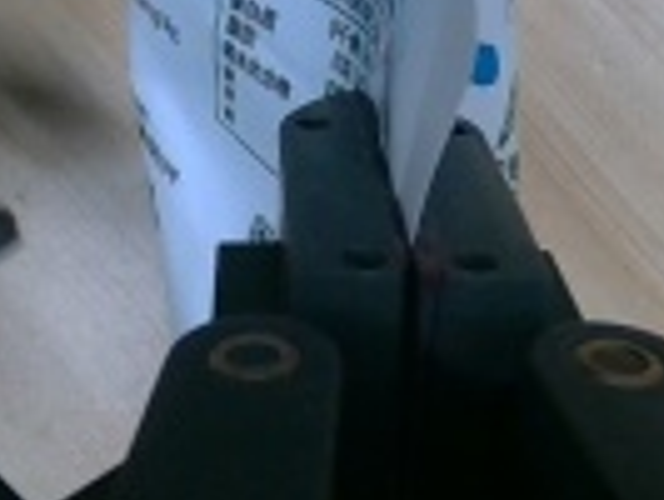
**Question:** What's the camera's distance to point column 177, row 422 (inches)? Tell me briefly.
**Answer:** The distance between the lens and point column 177, row 422 is 2.6 inches.

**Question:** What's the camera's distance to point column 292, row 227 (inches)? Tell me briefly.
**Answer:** The distance between the lens and point column 292, row 227 is 3.5 inches.

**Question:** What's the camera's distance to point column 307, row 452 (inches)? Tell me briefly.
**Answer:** The distance between the lens and point column 307, row 452 is 2.6 inches.

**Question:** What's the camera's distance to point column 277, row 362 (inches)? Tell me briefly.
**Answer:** The distance between the lens and point column 277, row 362 is 3.0 inches.

